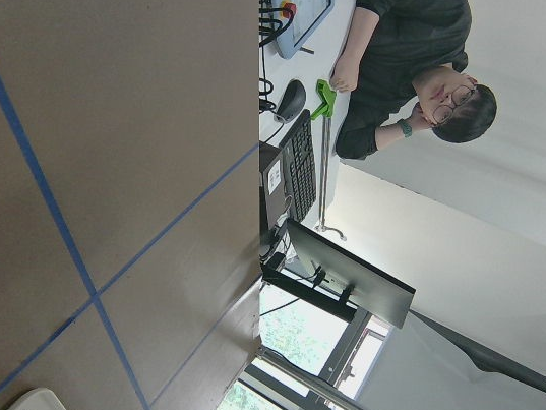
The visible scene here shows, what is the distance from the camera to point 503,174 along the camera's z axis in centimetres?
238.8

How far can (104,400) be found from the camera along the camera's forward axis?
758mm

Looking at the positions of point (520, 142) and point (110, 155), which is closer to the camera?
point (110, 155)

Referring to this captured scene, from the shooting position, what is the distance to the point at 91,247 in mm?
581

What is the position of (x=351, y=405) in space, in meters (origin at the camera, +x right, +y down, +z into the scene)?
(0.232, 0.594, 1.399)

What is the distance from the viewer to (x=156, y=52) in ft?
1.778

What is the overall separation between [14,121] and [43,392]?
37.4 cm

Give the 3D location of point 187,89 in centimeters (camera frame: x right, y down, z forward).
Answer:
(-11.2, -15.2, 61.9)

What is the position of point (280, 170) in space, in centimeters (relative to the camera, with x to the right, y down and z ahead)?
(1.7, -8.1, 111.1)

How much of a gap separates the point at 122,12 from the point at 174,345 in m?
0.628

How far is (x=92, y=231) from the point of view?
0.571 metres

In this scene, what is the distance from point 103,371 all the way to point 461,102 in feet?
3.971

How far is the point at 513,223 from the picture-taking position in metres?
2.257

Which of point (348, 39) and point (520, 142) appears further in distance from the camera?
point (520, 142)

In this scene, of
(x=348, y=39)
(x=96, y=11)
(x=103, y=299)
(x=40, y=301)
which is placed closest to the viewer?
(x=96, y=11)

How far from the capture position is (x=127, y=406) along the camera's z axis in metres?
0.837

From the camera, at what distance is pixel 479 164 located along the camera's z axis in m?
2.430

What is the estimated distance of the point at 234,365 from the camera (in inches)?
50.10

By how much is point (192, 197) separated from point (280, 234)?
0.590 meters

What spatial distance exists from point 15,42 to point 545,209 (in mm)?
2426

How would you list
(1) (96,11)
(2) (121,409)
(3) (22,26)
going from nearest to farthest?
(3) (22,26) → (1) (96,11) → (2) (121,409)

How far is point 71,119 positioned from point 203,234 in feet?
1.254

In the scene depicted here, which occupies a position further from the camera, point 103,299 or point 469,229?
point 469,229
